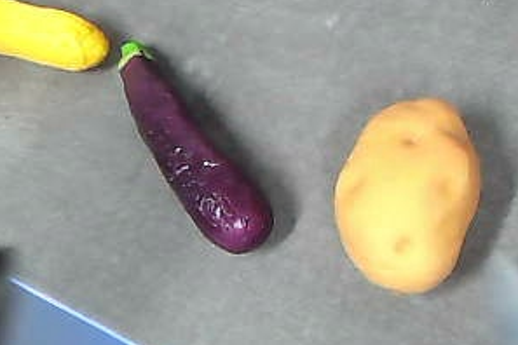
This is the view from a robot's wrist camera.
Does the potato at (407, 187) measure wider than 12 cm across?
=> No.
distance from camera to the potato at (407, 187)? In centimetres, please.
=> 34.5 cm.
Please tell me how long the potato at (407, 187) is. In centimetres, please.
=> 8.8 cm.
